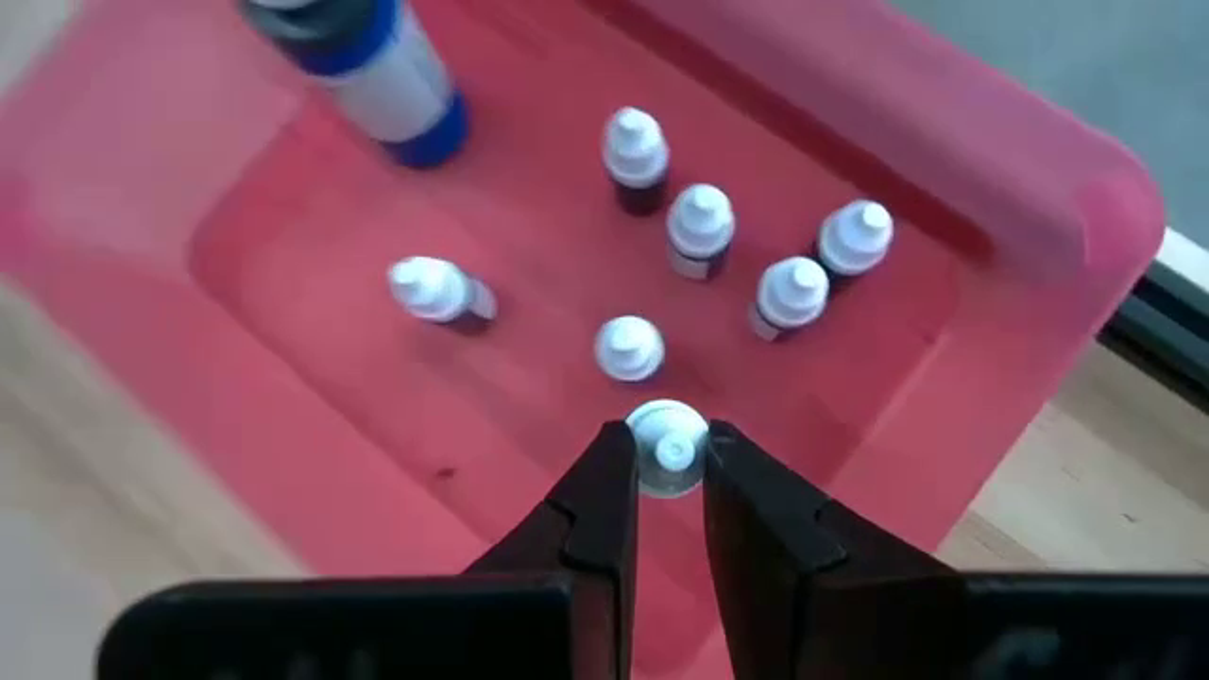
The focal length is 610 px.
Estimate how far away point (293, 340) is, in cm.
21.5
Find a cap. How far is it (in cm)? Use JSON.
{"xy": [628, 339], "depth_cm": 15.7}
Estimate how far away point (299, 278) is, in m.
0.218
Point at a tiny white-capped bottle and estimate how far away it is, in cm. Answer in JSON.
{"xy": [446, 299], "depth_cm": 17.0}
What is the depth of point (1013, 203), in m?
0.158
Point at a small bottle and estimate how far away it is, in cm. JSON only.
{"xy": [635, 148], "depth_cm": 16.6}
